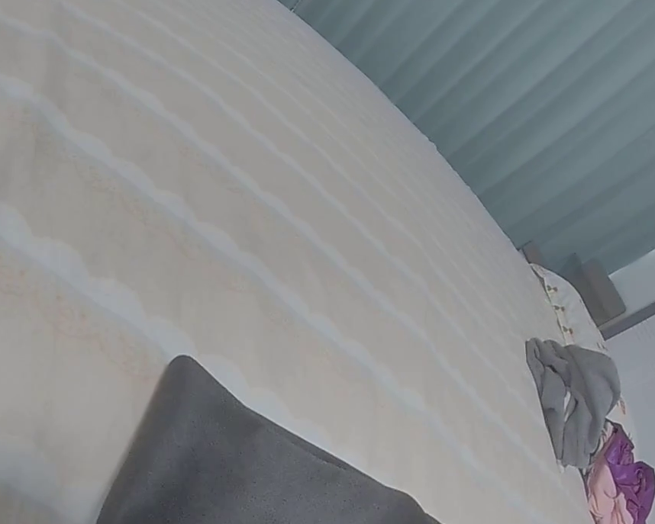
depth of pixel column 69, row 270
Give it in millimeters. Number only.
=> 134
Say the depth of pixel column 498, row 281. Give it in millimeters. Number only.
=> 787
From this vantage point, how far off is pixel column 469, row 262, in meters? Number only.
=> 0.663
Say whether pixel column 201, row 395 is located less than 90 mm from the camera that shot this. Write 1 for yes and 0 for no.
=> 0
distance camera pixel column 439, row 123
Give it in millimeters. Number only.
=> 1554
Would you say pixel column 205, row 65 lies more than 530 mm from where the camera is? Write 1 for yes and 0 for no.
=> 0
